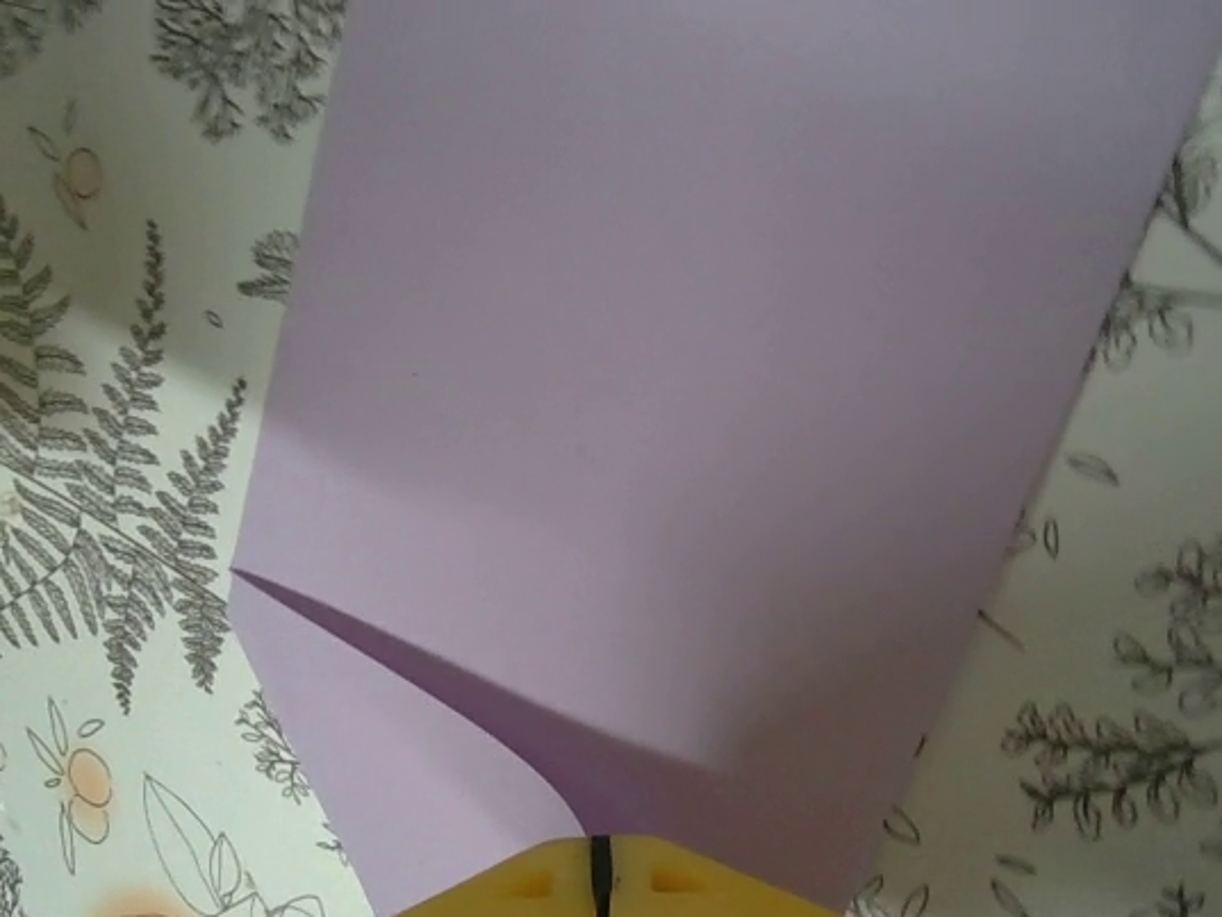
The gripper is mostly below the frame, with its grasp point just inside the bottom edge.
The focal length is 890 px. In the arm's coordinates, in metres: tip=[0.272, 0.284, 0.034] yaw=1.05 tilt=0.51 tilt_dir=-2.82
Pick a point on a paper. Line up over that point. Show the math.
Paper: at (745, 342)
Where the gripper would land: (663, 807)
Offset right in the picture ≈ 0.011 m
Offset up in the picture ≈ 0.058 m
Picture right, in the arm's axes = (cos(yaw), sin(yaw)) = (cos(1.05), sin(1.05)) = (0.498, 0.867)
Picture up, in the arm's axes = (-sin(yaw), cos(yaw)) = (-0.867, 0.498)
Move = offset right × picture right + offset up × picture up = 0.011 × (0.498, 0.867) + 0.058 × (-0.867, 0.498) = (-0.045, 0.038) m
New position = tip + move = (0.272, 0.284) + (-0.045, 0.038) = (0.227, 0.322) m
Length of the move = √((-0.045)² + 0.038²) = 0.059 m
Lined up to begin with (within 0.02 m)? 0.059 ≥ 0.02, so no
